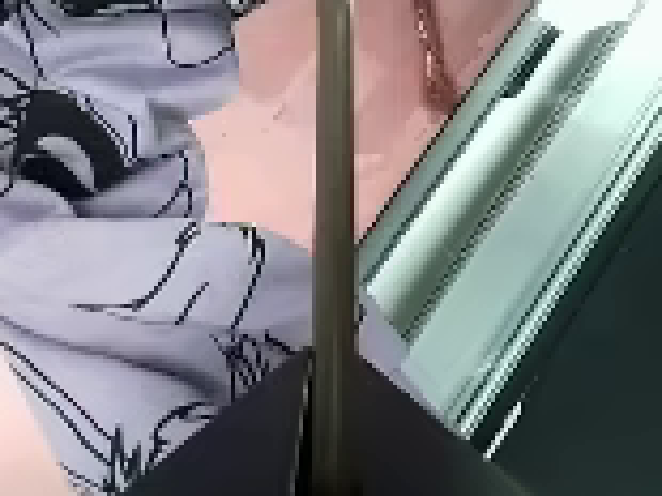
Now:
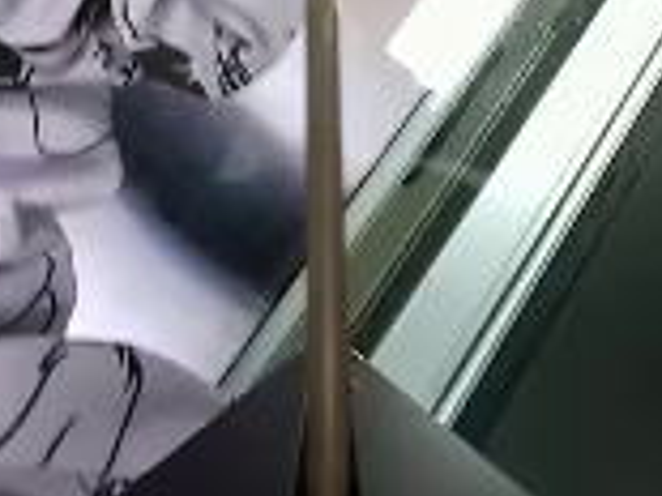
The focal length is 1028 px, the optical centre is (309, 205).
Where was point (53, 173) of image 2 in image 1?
[181, 79]
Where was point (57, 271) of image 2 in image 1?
[192, 170]
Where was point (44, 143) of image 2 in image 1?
[175, 57]
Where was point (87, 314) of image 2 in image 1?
[220, 207]
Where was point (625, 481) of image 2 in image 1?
out of view
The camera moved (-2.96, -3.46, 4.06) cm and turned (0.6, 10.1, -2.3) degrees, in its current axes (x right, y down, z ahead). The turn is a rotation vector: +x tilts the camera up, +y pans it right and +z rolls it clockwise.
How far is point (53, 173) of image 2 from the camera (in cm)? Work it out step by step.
Match in image 1: (181, 79)
Lens distortion: small
With the camera's turn undone = (181, 79) rotated by (-0.6, -10.1, 2.3) degrees = (-4, 76)
Parallax in y = 76 - 173 = -97 px
Pixels from centre = 76 - 205 = -129 px
Depth = (focal length × move down - pixels from centre × move ahead) / parallax = (1028 × (-3.46) - (-129) × 4.06) / (-97) = (-3556.88 - (-523.74)) / (-97) = -3033.14 / (-97) = 31.3 cm
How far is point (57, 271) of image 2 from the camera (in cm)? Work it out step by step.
Match in image 1: (192, 170)
Lens distortion: small
With the camera's turn undone = (192, 170) rotated by (-0.6, -10.1, 2.3) degrees = (4, 171)
Parallax in y = 171 - 271 = -100 px
Pixels from centre = 171 - 205 = -34 px
Depth = (focal length × move down - pixels from centre × move ahead) / parallax = (1028 × (-3.46) - (-34) × 4.06) / (-100) = (-3556.88 - (-138.04)) / (-100) = -3418.84 / (-100) = 34.2 cm
